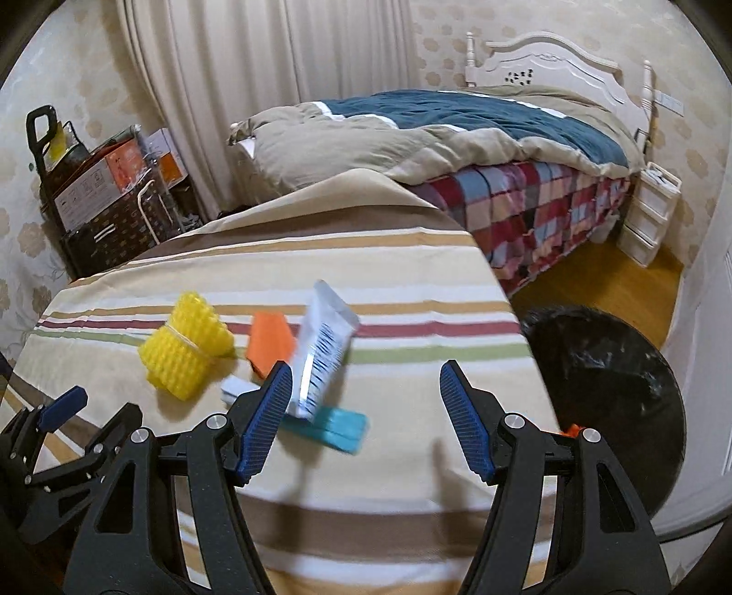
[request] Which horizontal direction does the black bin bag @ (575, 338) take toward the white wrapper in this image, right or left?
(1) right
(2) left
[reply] 2
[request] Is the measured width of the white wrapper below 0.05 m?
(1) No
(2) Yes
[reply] 2
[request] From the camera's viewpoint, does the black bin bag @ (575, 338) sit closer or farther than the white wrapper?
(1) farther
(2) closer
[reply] 1
